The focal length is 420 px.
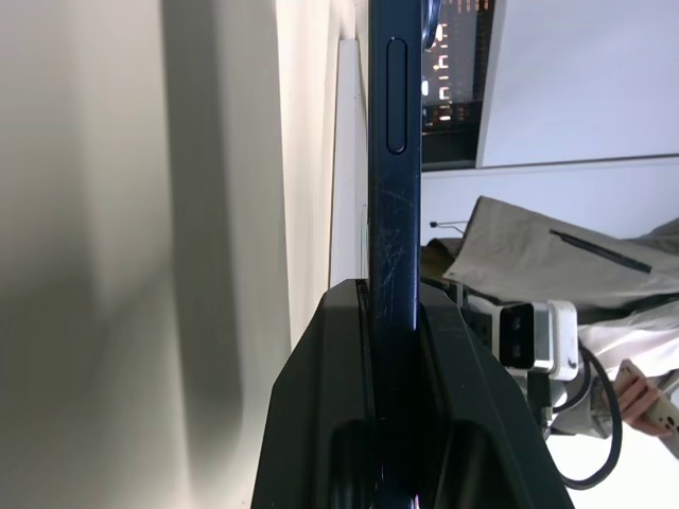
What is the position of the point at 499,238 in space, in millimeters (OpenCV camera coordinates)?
(323, -42, 831)

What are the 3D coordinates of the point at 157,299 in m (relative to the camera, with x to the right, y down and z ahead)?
(-0.035, 0.008, 0.080)

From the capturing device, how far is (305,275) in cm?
19.4

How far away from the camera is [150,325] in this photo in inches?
3.10

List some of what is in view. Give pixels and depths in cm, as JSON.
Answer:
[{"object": "phone", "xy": [394, 213], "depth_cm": 7.2}]

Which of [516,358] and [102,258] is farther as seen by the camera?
[516,358]

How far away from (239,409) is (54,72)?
8.3 centimetres

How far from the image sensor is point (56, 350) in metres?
0.067

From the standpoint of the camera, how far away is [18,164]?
0.201 ft

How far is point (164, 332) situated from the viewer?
0.082 meters

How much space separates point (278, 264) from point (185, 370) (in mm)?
66

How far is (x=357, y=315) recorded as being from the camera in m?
0.074

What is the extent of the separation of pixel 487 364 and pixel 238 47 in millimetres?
108

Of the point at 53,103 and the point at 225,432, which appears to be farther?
the point at 225,432

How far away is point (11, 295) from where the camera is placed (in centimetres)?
6.1

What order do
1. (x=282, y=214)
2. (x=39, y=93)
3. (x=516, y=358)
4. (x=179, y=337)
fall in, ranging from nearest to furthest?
(x=39, y=93) < (x=179, y=337) < (x=282, y=214) < (x=516, y=358)

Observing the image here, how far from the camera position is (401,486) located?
0.072 m
